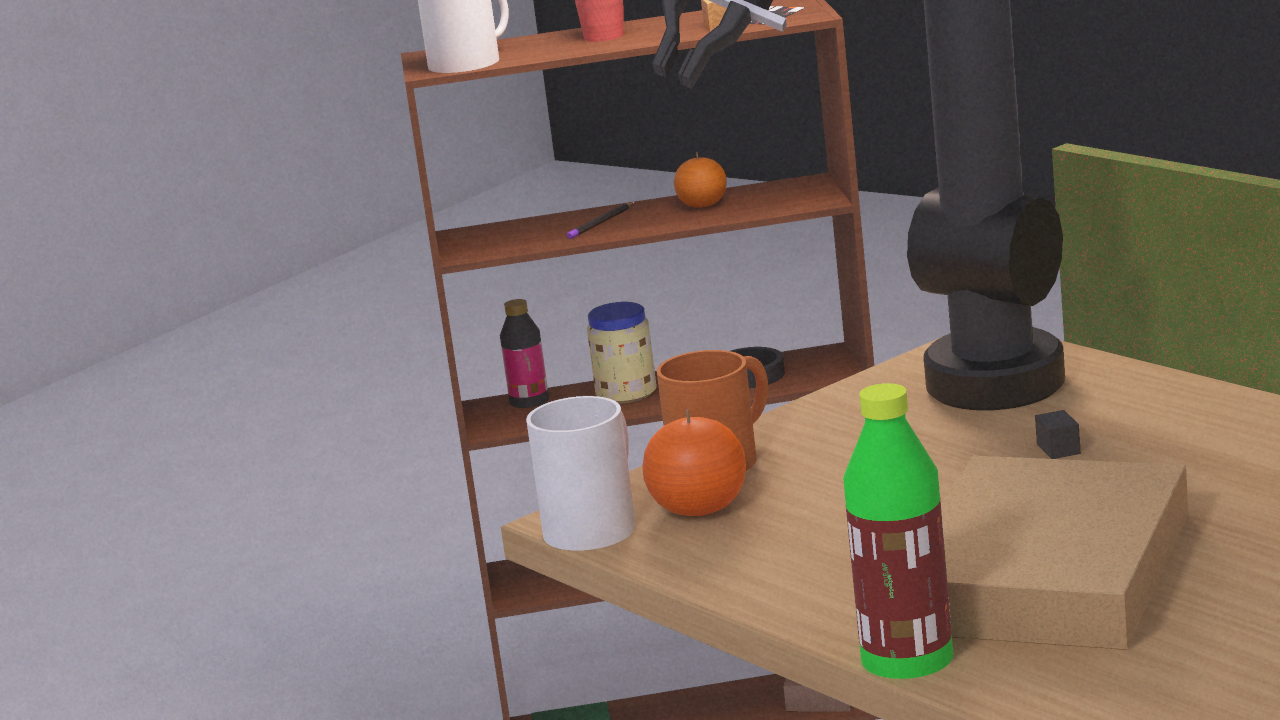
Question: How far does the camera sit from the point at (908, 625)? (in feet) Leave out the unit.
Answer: 5.4

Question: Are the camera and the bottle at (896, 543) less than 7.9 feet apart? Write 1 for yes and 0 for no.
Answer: 1

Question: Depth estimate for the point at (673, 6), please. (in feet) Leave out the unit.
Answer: 5.6

